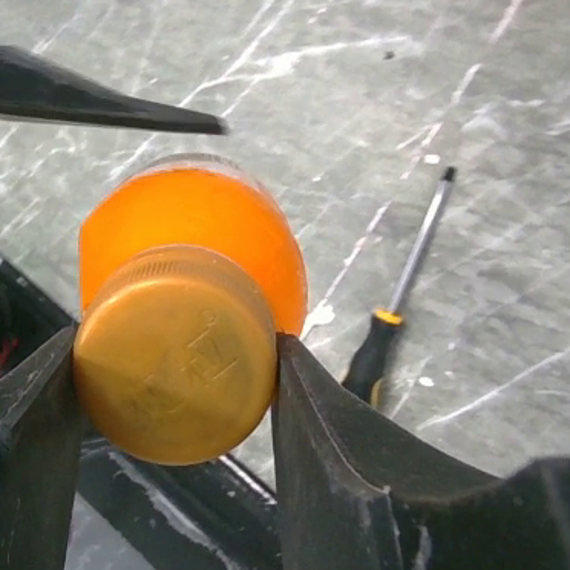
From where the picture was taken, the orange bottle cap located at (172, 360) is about 12.2 centimeters away.
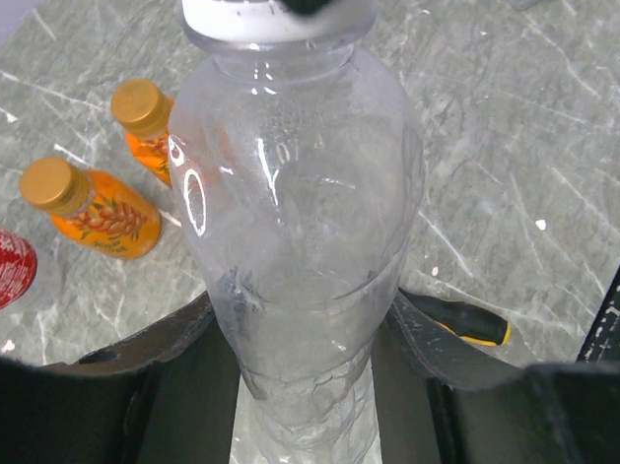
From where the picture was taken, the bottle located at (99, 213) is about 33.2 centimeters away.
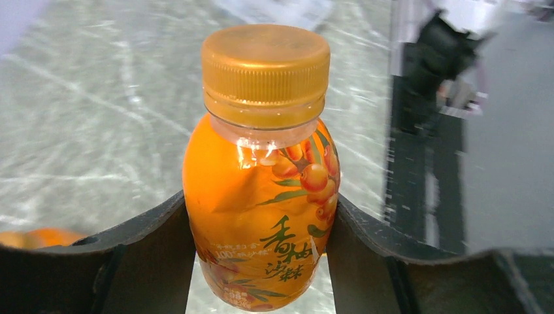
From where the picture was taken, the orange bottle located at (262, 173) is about 8.8 centimeters away.
